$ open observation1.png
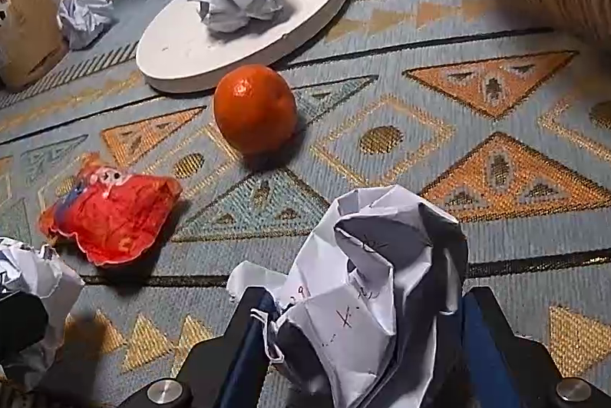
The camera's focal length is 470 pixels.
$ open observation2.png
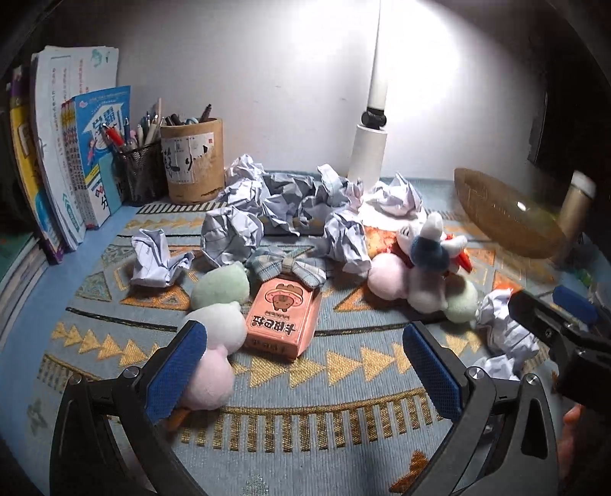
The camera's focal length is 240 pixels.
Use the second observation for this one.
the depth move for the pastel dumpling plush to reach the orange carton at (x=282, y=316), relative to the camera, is farther
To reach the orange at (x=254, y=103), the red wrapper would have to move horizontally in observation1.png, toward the right.
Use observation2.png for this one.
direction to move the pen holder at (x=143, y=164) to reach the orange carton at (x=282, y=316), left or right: right
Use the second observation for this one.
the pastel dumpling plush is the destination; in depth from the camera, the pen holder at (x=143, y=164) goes closer
